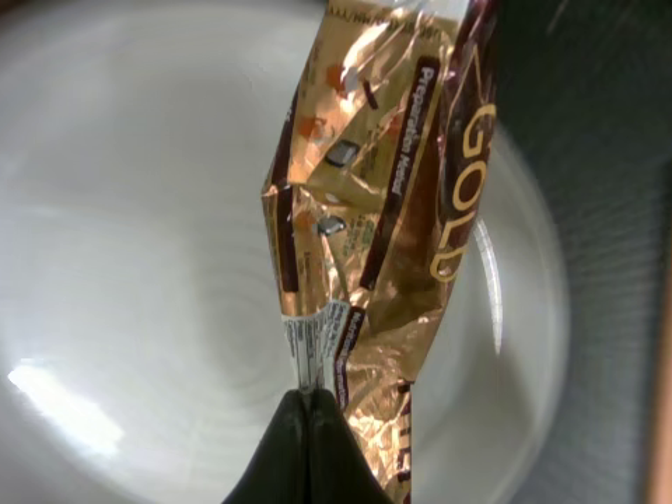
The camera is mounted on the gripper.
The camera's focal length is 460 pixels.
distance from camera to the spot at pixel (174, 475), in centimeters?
15.0 cm.
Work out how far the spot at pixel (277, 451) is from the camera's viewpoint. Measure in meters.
0.067 m.
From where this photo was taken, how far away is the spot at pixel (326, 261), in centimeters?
9.9 cm.
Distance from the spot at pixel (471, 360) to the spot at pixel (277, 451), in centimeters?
8.9 cm.
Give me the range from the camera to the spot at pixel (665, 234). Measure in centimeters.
13.6 cm.
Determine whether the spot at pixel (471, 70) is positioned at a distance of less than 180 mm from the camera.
Yes.
